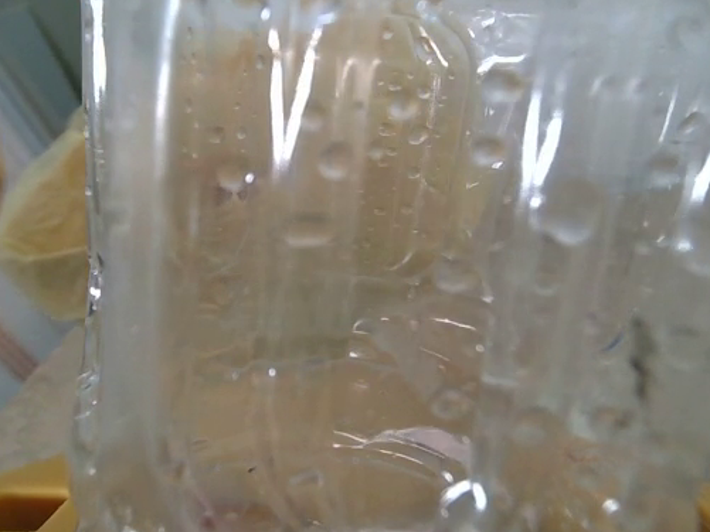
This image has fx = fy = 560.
If I'm looking through this camera, how far away is the surface at [10, 525]? (in centimeters) 6.5cm
Out of the surface at [17, 495] and the surface at [23, 320], which is closer in? The surface at [17, 495]
distance from the surface at [65, 381] to the surface at [17, 495]? (in centimeters) 71.8cm
